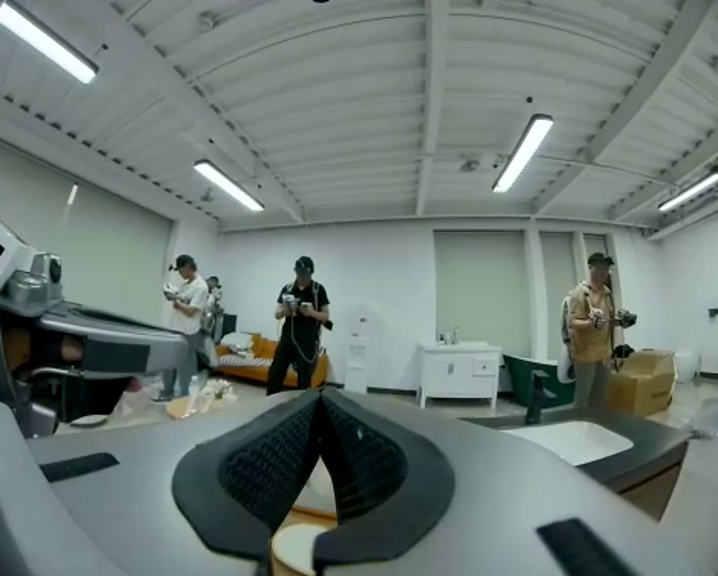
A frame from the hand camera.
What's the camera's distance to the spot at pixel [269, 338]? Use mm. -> 3614 mm.
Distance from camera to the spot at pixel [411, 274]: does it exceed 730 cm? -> No
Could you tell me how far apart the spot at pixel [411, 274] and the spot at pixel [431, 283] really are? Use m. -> I get 0.316 m.
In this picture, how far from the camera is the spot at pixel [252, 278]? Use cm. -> Estimated at 379.9 cm.
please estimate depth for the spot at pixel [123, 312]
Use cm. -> Roughly 234.2 cm.
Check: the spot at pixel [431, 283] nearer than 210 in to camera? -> Yes
